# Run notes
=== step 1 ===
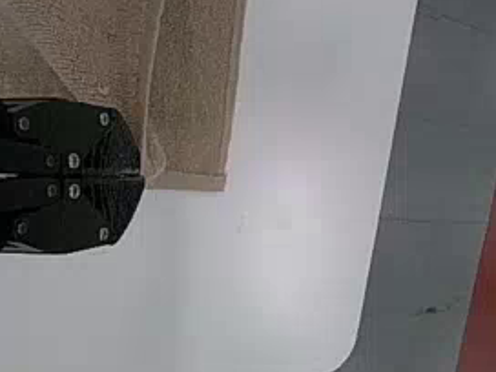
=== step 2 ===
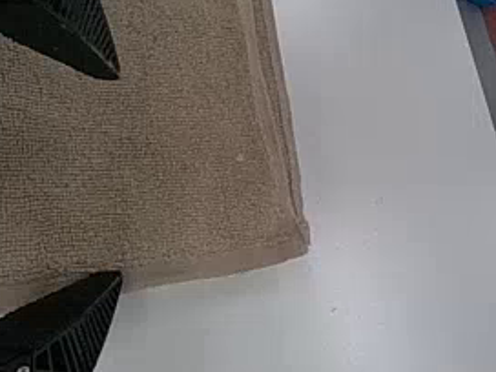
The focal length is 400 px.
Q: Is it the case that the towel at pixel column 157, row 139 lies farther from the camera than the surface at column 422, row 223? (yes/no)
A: no
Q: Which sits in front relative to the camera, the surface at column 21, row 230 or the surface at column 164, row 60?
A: surface at column 21, row 230
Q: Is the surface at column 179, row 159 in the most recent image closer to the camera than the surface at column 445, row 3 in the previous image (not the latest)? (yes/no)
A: yes
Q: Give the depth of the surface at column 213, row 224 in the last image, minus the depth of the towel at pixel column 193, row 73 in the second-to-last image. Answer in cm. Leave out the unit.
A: -5.3
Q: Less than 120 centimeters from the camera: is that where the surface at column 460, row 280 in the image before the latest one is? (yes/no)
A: no
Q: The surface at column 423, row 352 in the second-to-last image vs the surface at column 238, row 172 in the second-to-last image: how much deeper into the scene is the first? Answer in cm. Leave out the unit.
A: 142.8
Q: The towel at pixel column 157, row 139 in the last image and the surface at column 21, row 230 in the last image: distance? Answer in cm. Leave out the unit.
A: 7.6
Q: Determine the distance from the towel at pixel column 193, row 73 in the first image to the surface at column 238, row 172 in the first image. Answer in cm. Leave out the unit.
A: 9.3
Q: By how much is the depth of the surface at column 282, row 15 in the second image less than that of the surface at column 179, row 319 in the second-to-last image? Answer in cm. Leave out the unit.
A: 5.8
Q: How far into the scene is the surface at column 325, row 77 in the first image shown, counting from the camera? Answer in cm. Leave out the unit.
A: 35.1
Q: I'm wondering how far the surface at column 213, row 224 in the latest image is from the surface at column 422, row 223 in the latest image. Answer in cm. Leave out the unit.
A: 16.5
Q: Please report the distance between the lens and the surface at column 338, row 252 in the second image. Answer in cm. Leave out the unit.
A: 25.7
